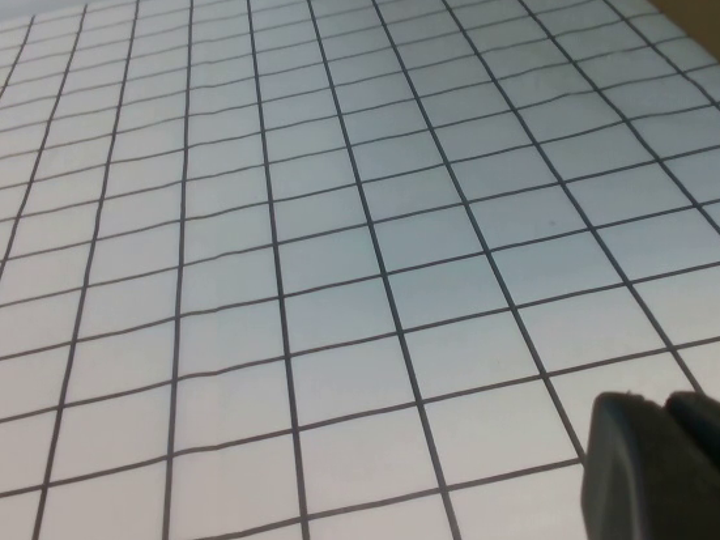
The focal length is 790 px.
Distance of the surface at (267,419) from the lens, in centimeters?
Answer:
29.3cm
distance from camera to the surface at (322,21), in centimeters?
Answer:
57.1cm
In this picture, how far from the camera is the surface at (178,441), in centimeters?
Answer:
29.3cm
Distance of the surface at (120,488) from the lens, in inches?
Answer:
11.0in
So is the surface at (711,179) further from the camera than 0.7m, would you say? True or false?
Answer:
False
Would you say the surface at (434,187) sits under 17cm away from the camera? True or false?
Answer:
False
